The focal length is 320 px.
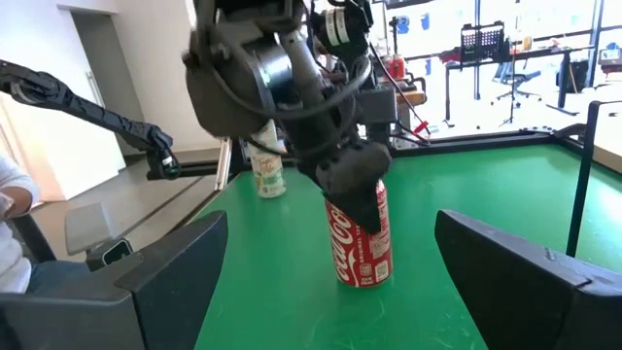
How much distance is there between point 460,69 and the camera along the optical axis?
3.438m

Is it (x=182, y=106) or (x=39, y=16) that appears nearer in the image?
(x=39, y=16)

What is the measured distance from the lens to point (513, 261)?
7.3cm

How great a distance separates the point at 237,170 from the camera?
809 millimetres

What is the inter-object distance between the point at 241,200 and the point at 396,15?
3395 mm

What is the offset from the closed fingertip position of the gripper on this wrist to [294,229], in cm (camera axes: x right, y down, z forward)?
(-3.4, 6.8, 39.6)

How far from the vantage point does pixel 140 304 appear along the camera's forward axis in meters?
0.060

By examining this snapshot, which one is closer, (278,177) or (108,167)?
(278,177)

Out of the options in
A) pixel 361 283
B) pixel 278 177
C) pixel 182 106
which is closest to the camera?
pixel 361 283

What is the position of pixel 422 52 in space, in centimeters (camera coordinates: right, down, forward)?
(123.4, -134.2, 344.6)

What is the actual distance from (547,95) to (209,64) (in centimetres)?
431.0

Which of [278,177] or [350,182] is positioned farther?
[278,177]

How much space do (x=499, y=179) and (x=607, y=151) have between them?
17.9cm

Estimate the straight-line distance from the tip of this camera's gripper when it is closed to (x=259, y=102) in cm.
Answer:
12.9

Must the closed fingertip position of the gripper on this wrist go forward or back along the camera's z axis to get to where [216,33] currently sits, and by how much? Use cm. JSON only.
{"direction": "forward", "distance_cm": 8.7}

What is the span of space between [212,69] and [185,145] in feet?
14.411

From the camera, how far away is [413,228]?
1.490 feet

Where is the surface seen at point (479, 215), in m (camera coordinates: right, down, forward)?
(0.248, 0.058, 0.458)

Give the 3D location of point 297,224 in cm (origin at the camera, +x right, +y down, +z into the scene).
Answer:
(-1.9, 8.0, 52.1)

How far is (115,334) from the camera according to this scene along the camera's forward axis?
0.176ft

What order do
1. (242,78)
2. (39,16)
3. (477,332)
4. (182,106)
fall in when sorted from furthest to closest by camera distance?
(182,106), (39,16), (477,332), (242,78)

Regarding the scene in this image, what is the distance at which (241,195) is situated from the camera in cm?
67.2

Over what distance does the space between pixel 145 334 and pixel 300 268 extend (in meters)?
0.357

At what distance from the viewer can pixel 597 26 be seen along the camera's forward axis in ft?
10.438

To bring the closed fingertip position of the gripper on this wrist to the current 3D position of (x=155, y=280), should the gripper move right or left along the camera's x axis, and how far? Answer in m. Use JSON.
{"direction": "left", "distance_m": 0.042}

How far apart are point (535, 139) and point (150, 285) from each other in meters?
0.834

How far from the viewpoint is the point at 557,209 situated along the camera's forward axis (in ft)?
1.445
